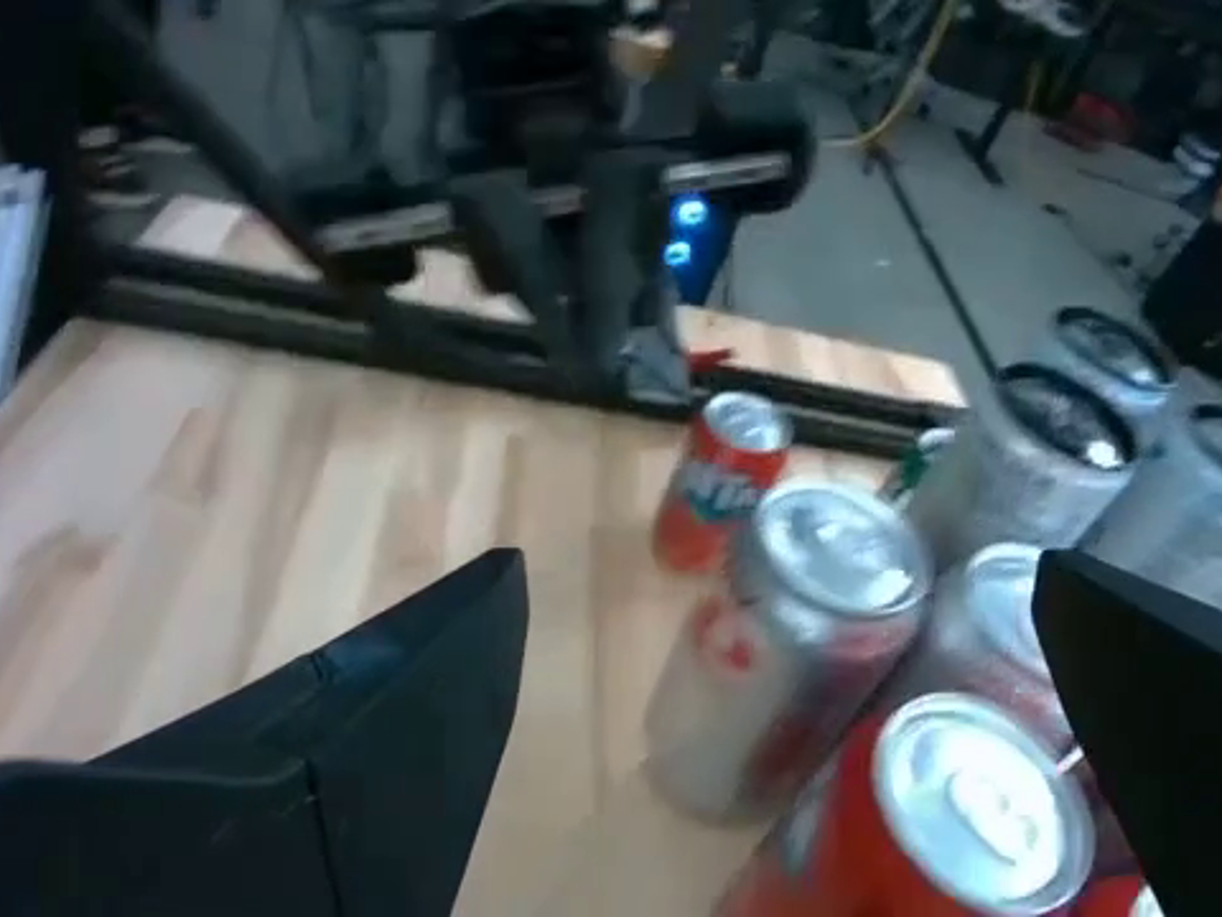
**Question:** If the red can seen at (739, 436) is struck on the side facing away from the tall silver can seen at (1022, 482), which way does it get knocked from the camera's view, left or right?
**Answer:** right

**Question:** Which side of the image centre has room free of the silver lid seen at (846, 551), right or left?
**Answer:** left

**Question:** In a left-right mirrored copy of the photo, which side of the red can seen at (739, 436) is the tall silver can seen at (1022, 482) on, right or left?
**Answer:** left

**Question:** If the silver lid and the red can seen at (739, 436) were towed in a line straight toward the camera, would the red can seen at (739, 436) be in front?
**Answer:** no

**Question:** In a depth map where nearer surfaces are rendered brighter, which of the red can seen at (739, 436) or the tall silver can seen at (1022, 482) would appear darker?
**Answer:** the red can

